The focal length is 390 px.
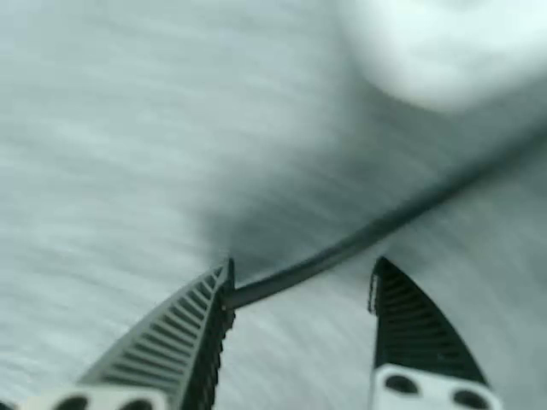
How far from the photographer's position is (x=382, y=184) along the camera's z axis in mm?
126

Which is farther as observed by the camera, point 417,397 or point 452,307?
point 452,307

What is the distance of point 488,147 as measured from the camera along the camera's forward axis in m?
0.119

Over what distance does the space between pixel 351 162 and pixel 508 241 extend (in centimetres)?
6.3

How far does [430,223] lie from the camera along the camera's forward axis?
0.429ft

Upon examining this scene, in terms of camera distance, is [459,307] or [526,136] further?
[459,307]

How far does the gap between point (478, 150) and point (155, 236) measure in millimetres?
106

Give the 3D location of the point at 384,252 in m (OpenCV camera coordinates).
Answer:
(0.039, 0.016, 0.133)

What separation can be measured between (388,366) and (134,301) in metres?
0.092

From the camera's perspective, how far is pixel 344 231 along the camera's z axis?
0.131 meters

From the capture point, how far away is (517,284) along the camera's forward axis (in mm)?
141

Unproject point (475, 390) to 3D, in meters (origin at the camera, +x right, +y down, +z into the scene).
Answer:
(0.038, 0.034, 0.072)

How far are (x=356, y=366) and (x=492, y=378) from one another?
2.27 inches

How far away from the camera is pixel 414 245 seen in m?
0.133

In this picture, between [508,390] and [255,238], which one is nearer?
[255,238]

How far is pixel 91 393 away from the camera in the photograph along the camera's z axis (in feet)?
0.238

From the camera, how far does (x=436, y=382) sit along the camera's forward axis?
7.3cm

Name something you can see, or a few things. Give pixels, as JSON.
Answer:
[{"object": "blurred white socket", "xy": [436, 43]}, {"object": "black cord", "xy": [359, 234]}]
